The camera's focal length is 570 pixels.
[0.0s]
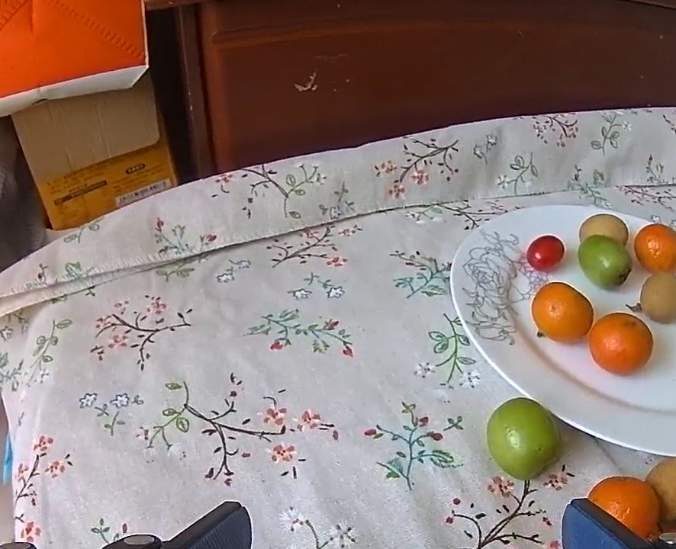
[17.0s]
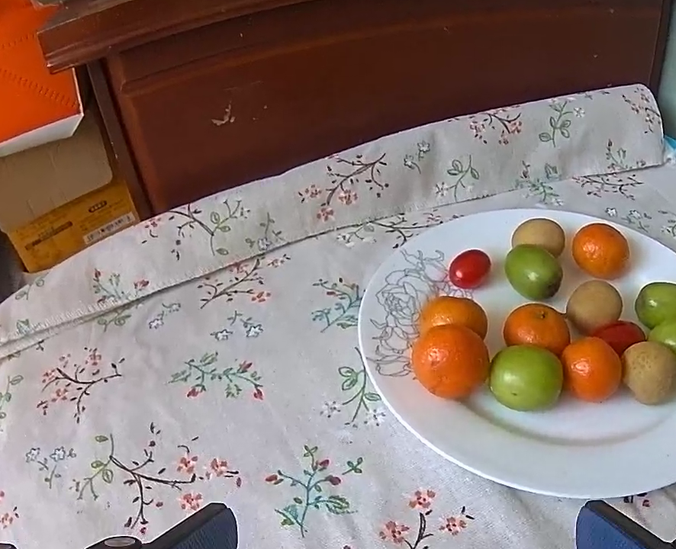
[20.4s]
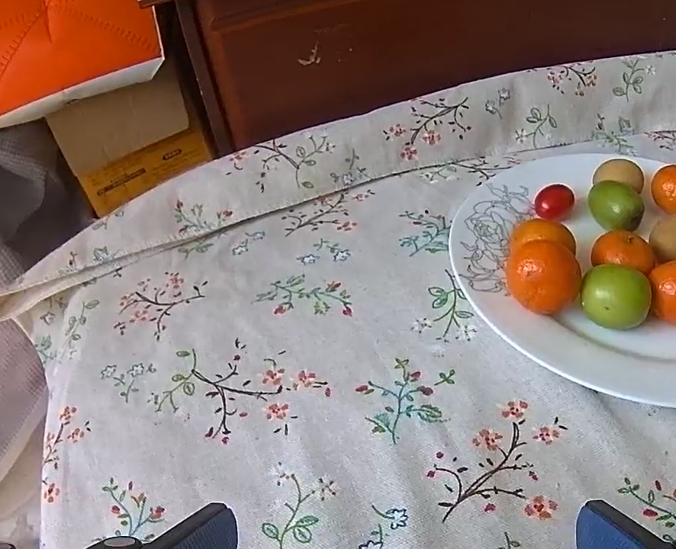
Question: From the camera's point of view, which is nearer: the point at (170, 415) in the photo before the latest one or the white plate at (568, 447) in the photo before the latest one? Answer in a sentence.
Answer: Between the point at (170, 415) in the photo before the latest one and the white plate at (568, 447) in the photo before the latest one, the lens is nearest to the white plate at (568, 447) in the photo before the latest one.

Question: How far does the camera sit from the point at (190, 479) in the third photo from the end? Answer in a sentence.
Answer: Seen from the camera, the point at (190, 479) in the third photo from the end lies at a depth of 22.0 cm.

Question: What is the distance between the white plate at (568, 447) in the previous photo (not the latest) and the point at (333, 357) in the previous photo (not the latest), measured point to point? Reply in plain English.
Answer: Straight-line distance, the white plate at (568, 447) in the previous photo (not the latest) to the point at (333, 357) in the previous photo (not the latest): 12.2 cm.

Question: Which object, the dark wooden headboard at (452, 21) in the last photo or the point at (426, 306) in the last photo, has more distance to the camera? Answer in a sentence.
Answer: Of the dark wooden headboard at (452, 21) in the last photo and the point at (426, 306) in the last photo, the one sitting further away is the dark wooden headboard at (452, 21) in the last photo.

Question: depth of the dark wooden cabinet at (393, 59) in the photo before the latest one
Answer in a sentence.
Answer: The dark wooden cabinet at (393, 59) in the photo before the latest one appears at a camera distance of 36.4 cm.

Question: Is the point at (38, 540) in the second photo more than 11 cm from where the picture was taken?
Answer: yes

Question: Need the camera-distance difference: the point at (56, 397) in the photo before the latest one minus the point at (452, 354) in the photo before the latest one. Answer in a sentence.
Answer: The point at (56, 397) in the photo before the latest one is farther from the camera than the point at (452, 354) in the photo before the latest one by 6.2 cm.

